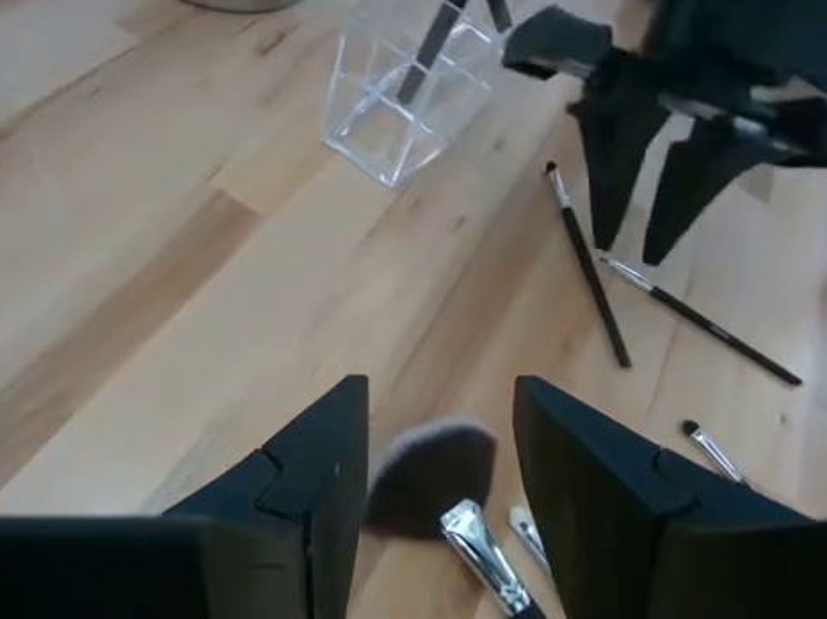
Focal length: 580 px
Please say if the silver ferrule seen at 470,538 is on the left or right of the tool. Use a full sentence.
Answer:
Horizontally, the silver ferrule seen at 470,538 is offset from the gripper to the right.
Is the separation between the makeup brush seen at 434,470 and the tool tip below 2.5 inches?
Answer:
No.
Tell me whether the hand should shift up or down, as the wrist camera sees it, to point at the silver ferrule seen at 470,538. Use a full sentence.
Answer:
In the camera picture, the jaws need to travel toward the silver ferrule seen at 470,538 by going down.
Tool tip moves 6.2 inches along its heading. Still short of the silver ferrule seen at 470,538 afterwards?
Answer:
No.
